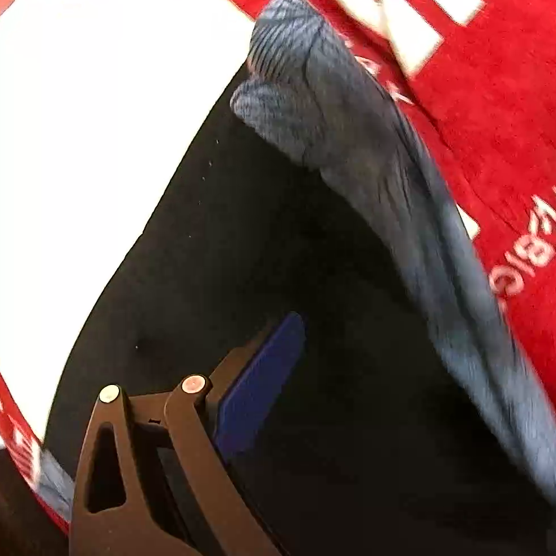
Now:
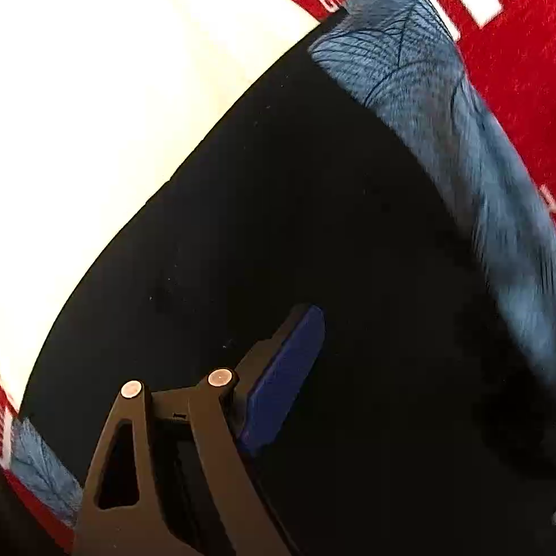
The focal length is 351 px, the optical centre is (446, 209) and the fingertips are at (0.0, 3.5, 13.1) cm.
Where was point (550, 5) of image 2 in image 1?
out of view
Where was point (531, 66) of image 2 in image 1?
[522, 60]
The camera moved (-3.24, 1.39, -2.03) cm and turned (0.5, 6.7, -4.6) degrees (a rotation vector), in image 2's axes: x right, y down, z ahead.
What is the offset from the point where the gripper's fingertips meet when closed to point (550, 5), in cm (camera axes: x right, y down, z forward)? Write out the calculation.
Same point in image 1: out of view, so can't triangulate
Depth by eye: about 22.9 cm
Right of the camera: about 8.0 cm
Down from the camera: about -15.6 cm
From the fingertips = (right, down, depth) - fingertips = (8.0, -15.6, 22.9) - (0.0, 3.5, 13.1) = (8.0, -19.1, 9.8) cm
Between the fingers? no
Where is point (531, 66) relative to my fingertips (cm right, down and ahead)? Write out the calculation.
Same point in image 1: (522, 60)
Lens distortion: large, but it has little effect on this depth
With the camera's turn undone = (522, 60) rotated by (-0.5, -6.7, 4.6) degrees = (491, 71)
Parallax in x = 491 - 531 = -40 px
Pixels from centre = 491 - 446 = 45 px
Depth = (focal length * move right - pixels from centre * move ahead) / parallax = (351 * (-3.24) - 45 * (-2.03)) / (-40) = (-1137.24 - (-91.35)) / (-40) = -1045.89 / (-40) = 26.1 cm
Right of the camera: about 7.0 cm
Down from the camera: about -11.6 cm
From the fingertips = (right, down, depth) - fingertips = (7.0, -11.6, 26.1) - (0.0, 3.5, 13.1) = (7.0, -15.1, 13.0) cm
Between the fingers? no
